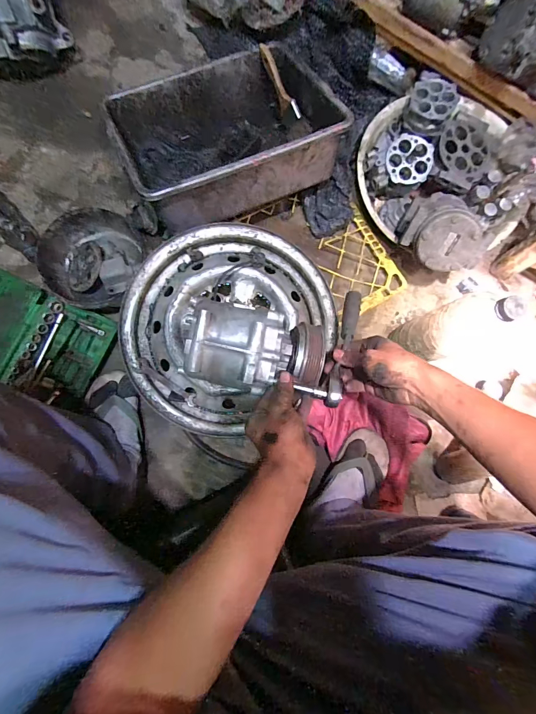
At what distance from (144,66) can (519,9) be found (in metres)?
0.736

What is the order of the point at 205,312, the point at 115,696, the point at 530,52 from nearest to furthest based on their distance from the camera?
the point at 115,696
the point at 205,312
the point at 530,52

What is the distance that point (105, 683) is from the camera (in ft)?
0.847

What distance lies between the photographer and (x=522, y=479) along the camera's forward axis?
1.073 ft

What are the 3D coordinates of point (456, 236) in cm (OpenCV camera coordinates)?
(32.4, -20.8, 60.3)

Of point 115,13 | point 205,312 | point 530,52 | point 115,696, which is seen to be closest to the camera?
point 115,696

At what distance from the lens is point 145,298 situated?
0.607m

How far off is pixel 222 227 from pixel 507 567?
59.0 centimetres

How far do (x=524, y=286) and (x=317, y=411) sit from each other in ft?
1.815

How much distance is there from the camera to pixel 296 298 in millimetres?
613

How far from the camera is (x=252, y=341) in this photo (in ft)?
1.474

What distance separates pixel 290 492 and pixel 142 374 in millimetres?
328

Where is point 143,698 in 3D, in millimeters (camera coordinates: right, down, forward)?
(-91, 251, 257)

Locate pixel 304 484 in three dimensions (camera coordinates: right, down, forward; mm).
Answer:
(40, 138, 380)

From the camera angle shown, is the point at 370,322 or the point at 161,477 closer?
the point at 161,477

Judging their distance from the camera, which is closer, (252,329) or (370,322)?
(252,329)

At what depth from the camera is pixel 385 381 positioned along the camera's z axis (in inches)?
16.83

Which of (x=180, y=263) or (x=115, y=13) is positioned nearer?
(x=180, y=263)

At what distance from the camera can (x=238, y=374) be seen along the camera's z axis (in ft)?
1.533

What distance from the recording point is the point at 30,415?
0.432m

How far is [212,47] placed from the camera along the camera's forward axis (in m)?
0.788

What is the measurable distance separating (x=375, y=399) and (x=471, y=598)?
1.275ft

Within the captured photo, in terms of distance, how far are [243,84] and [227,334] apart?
58.9cm
